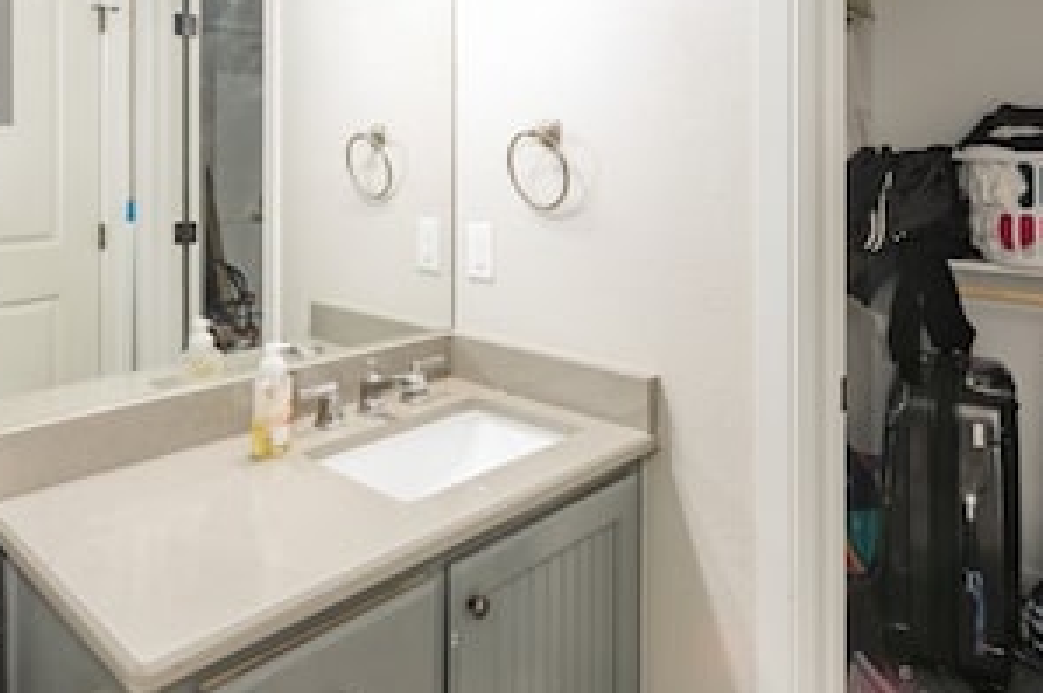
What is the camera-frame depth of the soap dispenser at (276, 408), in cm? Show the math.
Opposite edges: (274, 342), (271, 457)
Physical size across the line of sight: about 20.6 cm
Size in pixels = sqrt((274 - 271)^2 + (457 - 342)^2) = 115 px
Focal length: about 850 px
Depth = focal length * physical size / size in pixels = 850 * 20.6 / 115 = 152.3 cm
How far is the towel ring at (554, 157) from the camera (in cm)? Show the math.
Opposite edges: (543, 121), (543, 215)
Physical size across the line of sight: about 19.6 cm
Size in pixels = 215 - 121 = 94 px
Depth = focal length * physical size / size in pixels = 850 * 19.6 / 94 = 177.2 cm
